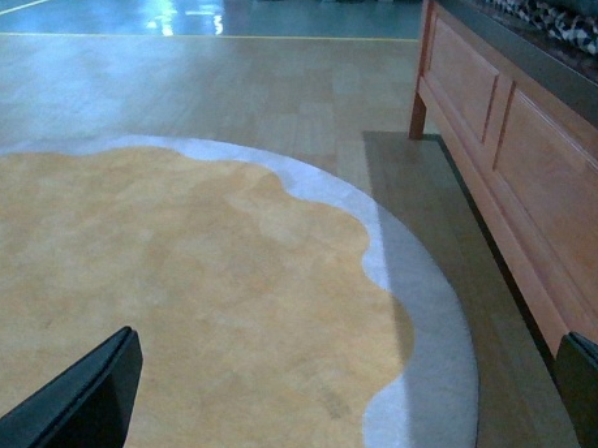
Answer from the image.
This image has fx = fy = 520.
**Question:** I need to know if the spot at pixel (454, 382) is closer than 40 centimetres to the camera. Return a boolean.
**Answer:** False

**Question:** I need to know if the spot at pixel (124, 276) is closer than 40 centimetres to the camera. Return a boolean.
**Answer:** False

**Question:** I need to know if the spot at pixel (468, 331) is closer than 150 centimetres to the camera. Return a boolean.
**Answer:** True

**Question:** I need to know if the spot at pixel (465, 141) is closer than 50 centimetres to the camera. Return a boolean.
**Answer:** False

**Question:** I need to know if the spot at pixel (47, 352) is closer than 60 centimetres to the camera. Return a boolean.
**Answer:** False

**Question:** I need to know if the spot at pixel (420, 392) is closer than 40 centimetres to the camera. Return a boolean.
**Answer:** False

